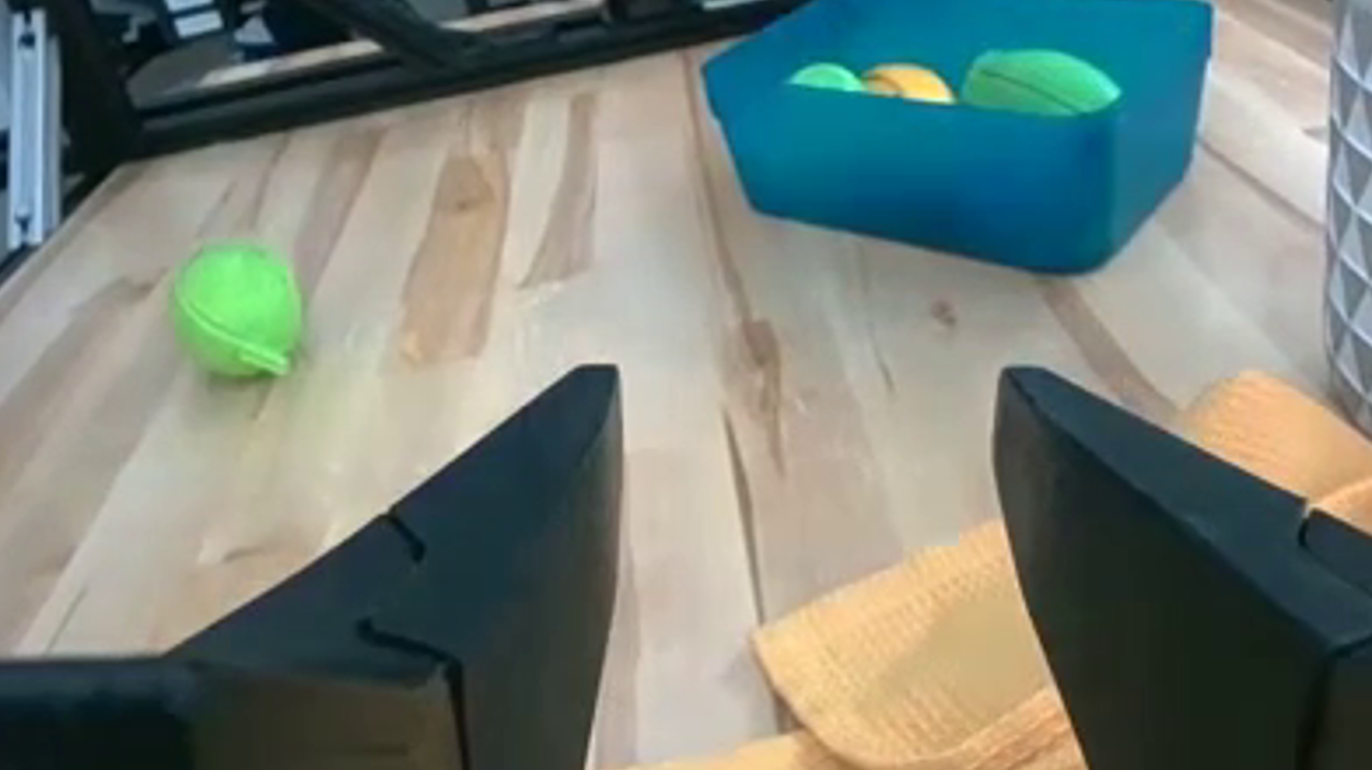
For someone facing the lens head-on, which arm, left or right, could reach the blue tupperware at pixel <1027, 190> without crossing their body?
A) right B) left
B)
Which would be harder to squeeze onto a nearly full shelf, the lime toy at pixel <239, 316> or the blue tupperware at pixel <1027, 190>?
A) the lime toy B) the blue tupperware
B)
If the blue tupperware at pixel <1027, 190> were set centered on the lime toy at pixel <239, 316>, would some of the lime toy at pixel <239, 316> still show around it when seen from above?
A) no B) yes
A)
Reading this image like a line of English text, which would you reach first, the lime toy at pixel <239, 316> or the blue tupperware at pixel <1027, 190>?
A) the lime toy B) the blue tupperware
A)
